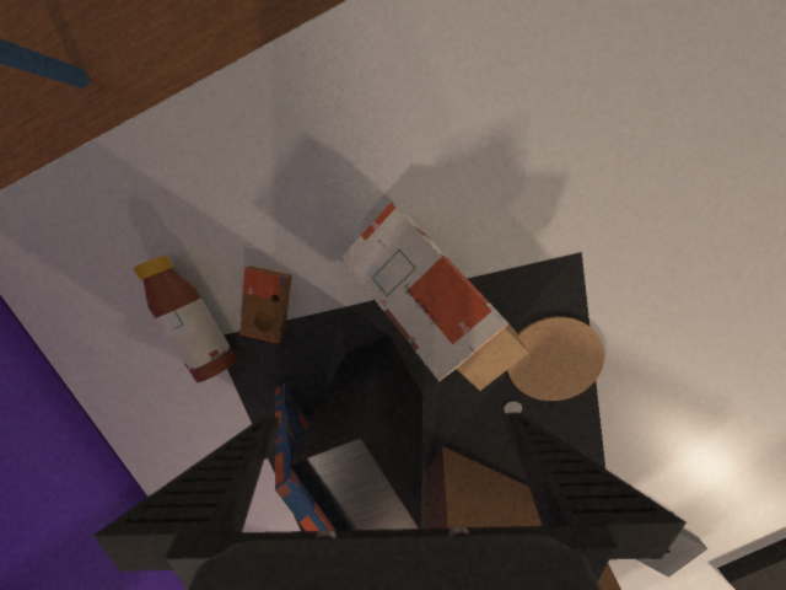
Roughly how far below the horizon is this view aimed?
Approximately 72°.
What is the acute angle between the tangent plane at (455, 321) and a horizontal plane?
Approximately 27°.
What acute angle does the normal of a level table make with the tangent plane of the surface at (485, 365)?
Approximately 90°.
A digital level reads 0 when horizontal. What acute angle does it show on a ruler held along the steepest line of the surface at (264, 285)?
Approximately 0°.
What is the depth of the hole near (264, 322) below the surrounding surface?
Approximately 0.3 in.
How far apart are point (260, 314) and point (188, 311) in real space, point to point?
Approximately 2.5 in.
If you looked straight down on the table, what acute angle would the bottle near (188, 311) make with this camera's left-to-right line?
Approximately 67°.
